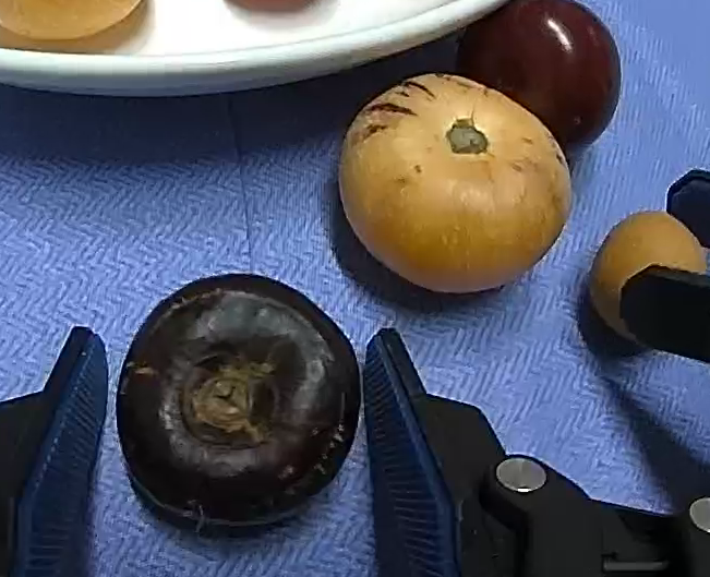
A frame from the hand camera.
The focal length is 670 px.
the point at (592, 75) vs the point at (121, 398) nearer camera: the point at (121, 398)
the point at (113, 567) vs the point at (260, 146) nearer camera: the point at (113, 567)
the point at (34, 492) vs the point at (616, 169) nearer camera: the point at (34, 492)
range to the point at (299, 195): 5.8 inches
real distance the point at (34, 492) to the point at (121, 398): 1.3 inches
spatial distance the point at (592, 75) to the point at (260, 146): 3.1 inches
the point at (299, 195) → the point at (616, 169) length: 3.4 inches
